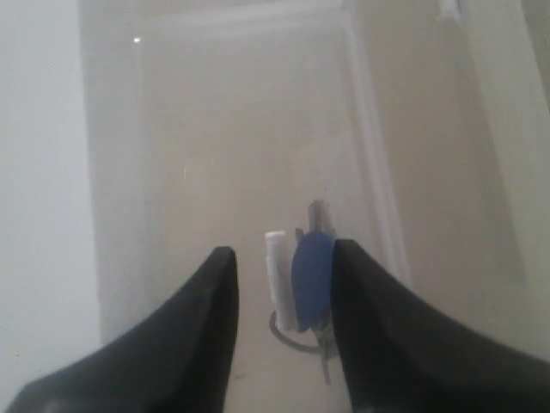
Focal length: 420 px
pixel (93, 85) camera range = 15.0 centimeters
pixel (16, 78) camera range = 14.7 centimeters
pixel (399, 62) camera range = 17.9 centimeters
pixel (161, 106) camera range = 15.3 centimeters
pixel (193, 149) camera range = 15.6 centimeters
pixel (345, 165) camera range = 16.7 centimeters
